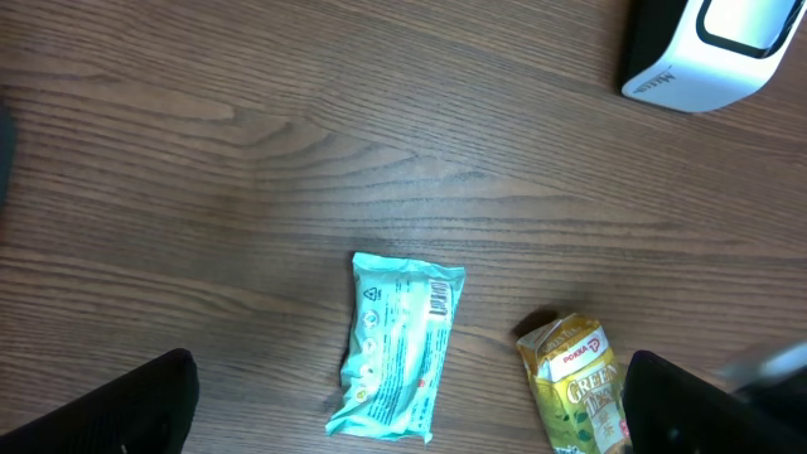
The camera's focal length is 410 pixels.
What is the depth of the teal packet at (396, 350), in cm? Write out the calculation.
True size ≈ 6.7 cm
Edge pixels: (349, 343), (444, 359)
Size in the image = √((444 − 349)² + (359 − 343)²) = 96 px
Depth = focal length × true size ÷ size in the image = 410 × 6.7 ÷ 96 = 28.6 cm
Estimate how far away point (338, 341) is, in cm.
30.1
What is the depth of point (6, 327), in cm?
26.2
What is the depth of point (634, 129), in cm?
34.1
